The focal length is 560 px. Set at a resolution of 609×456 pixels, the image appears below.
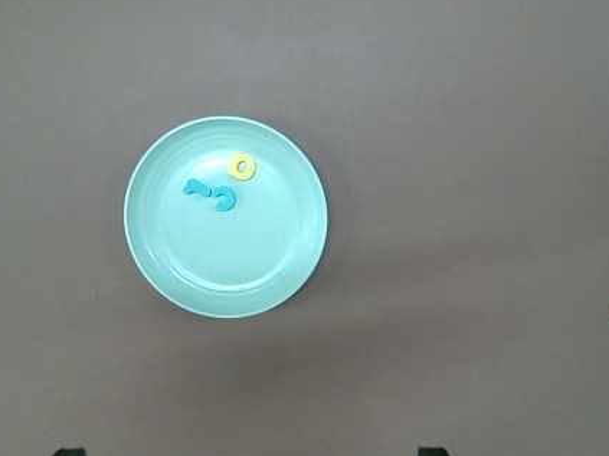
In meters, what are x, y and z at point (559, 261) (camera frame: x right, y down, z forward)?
(0.263, 0.035, 0.580)

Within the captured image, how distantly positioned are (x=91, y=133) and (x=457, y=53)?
0.368m

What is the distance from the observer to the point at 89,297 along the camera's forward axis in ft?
1.885

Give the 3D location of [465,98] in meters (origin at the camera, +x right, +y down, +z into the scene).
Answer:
(0.158, -0.127, 0.556)

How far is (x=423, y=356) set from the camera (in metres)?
0.591

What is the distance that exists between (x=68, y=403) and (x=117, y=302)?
0.128m

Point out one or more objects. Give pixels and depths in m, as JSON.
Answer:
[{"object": "green plate", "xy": [258, 265], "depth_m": 0.565}]

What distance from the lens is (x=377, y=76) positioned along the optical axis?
552 mm

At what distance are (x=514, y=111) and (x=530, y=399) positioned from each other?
0.305 m

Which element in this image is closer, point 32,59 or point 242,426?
point 32,59

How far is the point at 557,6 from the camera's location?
547mm

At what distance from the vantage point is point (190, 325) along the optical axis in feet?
1.905

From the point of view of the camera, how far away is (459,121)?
55.9 cm

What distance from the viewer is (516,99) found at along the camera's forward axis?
55.8 centimetres

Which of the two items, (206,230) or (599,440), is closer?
(206,230)

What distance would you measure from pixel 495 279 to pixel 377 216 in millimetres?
141

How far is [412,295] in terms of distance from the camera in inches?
22.90
